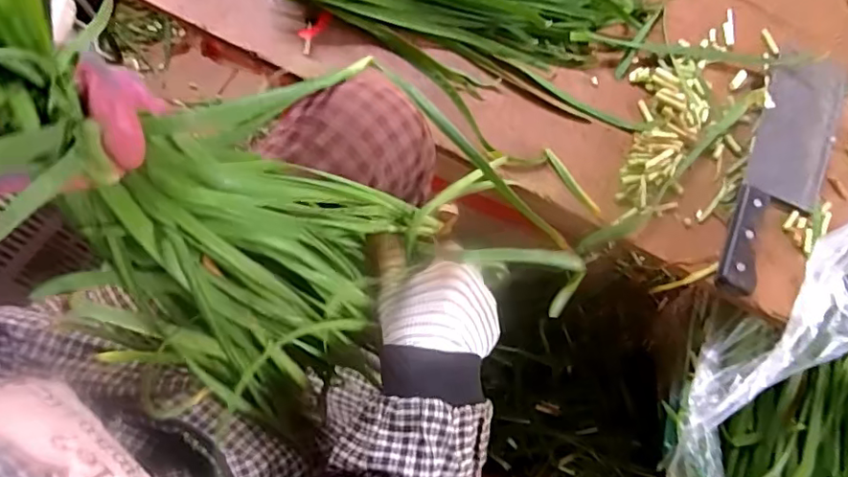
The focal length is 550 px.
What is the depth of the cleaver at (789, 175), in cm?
49.1
